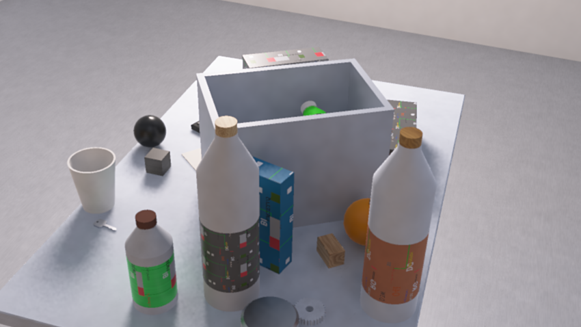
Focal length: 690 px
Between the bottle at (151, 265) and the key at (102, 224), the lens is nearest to the bottle.
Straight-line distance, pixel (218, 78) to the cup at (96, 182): 0.3 m.
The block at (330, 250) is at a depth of 1.1 m.
